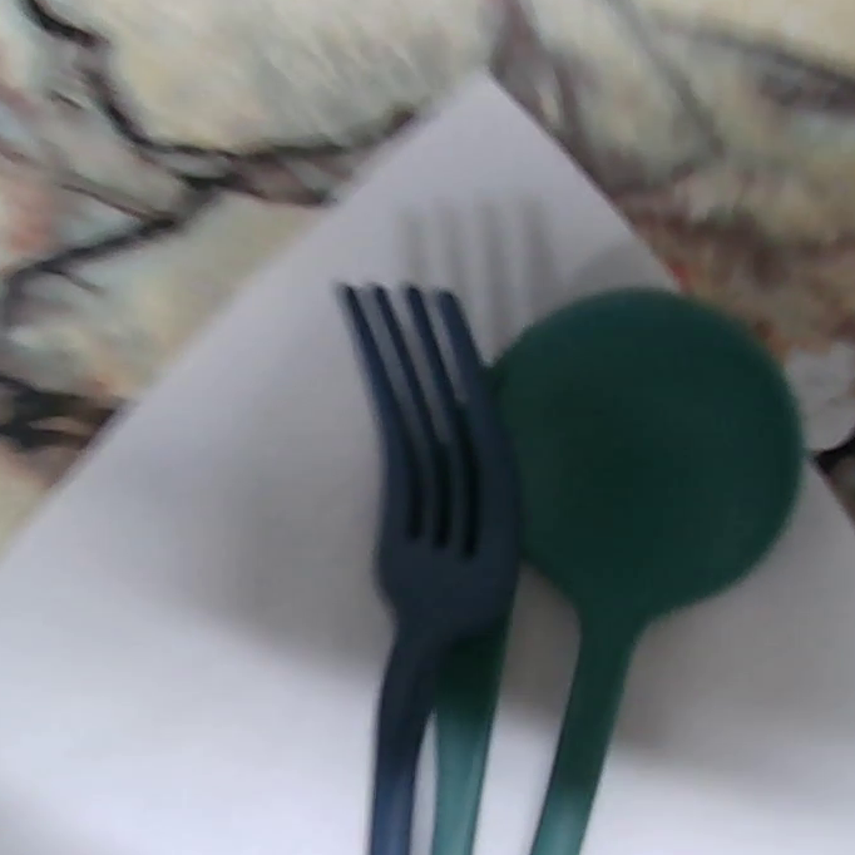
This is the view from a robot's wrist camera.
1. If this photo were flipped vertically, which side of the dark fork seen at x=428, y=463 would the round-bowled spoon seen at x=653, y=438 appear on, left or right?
right
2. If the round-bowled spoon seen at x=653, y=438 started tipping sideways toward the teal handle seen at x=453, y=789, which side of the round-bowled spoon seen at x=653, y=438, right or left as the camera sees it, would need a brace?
left
